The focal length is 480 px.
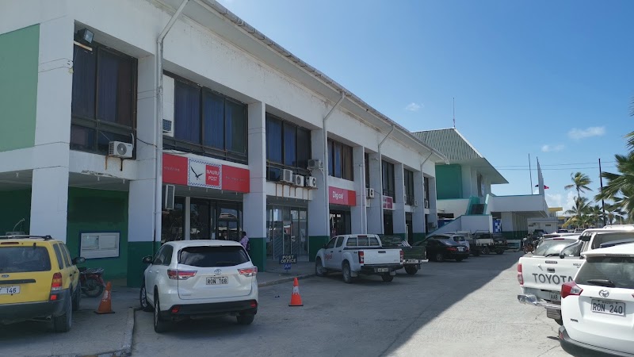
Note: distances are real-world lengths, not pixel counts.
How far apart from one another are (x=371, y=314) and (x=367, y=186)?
67.3ft

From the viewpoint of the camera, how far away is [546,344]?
764cm

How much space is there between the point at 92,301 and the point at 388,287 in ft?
29.1

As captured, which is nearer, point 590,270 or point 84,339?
point 590,270

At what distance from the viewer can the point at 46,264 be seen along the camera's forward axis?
27.1 feet

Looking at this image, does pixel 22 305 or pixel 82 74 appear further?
pixel 82 74

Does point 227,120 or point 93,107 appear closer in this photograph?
point 93,107

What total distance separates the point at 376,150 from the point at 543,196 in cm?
2416

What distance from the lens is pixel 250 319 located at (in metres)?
9.54

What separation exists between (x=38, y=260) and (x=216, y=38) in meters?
11.1

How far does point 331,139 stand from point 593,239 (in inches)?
771

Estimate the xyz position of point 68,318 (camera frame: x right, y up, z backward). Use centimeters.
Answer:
(-461, -259, -884)

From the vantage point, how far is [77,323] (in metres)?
9.76

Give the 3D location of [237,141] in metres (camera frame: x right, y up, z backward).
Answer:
(-3.29, 1.52, -19.67)

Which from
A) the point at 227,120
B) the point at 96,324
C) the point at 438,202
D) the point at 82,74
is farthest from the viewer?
the point at 438,202

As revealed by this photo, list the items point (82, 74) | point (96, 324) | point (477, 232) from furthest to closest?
point (477, 232) → point (82, 74) → point (96, 324)

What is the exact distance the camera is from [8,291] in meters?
7.75

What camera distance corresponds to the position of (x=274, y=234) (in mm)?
26469

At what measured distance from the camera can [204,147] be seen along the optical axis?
57.7 feet

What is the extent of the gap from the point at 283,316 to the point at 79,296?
4855 millimetres

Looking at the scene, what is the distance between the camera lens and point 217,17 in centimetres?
1591

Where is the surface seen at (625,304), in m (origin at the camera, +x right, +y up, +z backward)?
(3.36, -1.37, -5.19)

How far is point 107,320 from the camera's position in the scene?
396 inches
